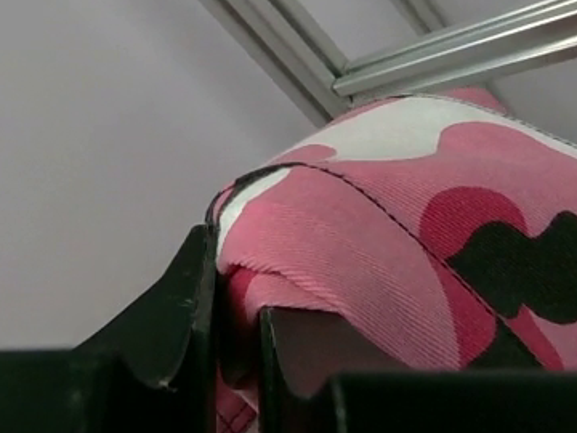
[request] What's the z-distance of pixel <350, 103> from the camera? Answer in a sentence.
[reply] The depth of pixel <350, 103> is 46.2 cm.
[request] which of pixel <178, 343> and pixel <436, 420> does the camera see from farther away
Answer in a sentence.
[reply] Ranking pixel <178, 343> and pixel <436, 420> by depth, the farther comes out as pixel <178, 343>.
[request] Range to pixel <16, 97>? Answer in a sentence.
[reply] The camera is separated from pixel <16, 97> by 42.1 cm.
